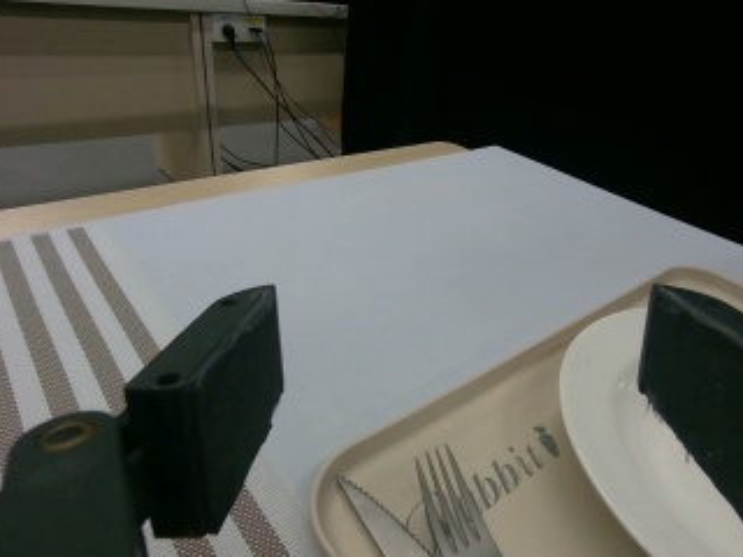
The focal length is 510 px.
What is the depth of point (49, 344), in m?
0.280
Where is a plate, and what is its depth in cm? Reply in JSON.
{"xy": [674, 514], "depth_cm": 22.7}
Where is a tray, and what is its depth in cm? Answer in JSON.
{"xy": [493, 418], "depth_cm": 27.0}
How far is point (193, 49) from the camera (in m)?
1.263
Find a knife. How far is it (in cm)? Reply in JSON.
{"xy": [381, 530], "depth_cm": 20.9}
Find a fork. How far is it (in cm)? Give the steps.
Location: (456, 523)
Opposite edges: (427, 521), (473, 499)
Size in the image = √((473 - 427)² + (521 - 499)²) = 51 px
True size ≈ 2.3 cm
Distance from the camera = focal length · true size / size in the image = 510 · 2.3 / 51 = 23.0 cm
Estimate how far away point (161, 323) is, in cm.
30.7
